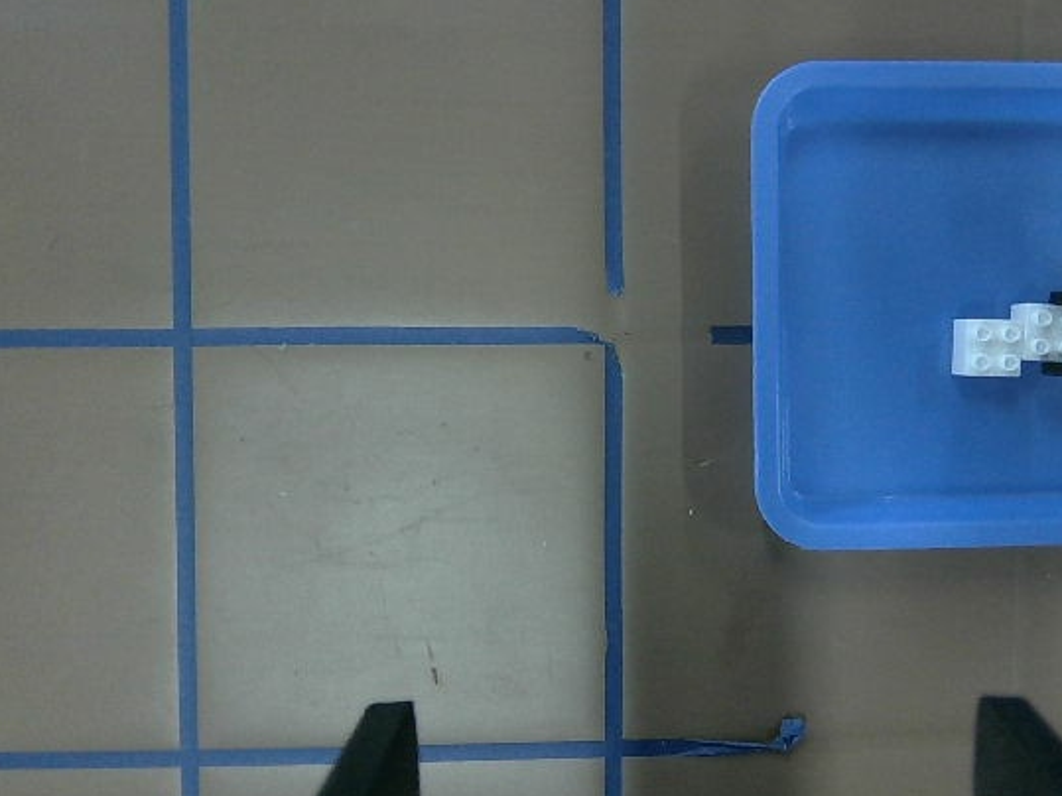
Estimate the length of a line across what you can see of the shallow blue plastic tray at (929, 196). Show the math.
Actual size ≈ 26.4 cm
Edge pixels: (1003, 64), (1003, 544)
Size in the image = 544 - 64 = 480 px
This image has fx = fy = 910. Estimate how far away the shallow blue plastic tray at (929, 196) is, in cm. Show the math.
Depth = focal length * actual size / size in the image = 910 * 26.4 / 480 = 50.0 cm
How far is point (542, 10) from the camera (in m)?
0.516
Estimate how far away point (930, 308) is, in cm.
53.1
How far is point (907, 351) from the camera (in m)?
0.531
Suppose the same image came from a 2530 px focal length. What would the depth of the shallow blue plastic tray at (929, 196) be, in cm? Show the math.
Depth = focal length * actual size / size in the image = 2530 * 26.4 / 480 = 139.2 cm
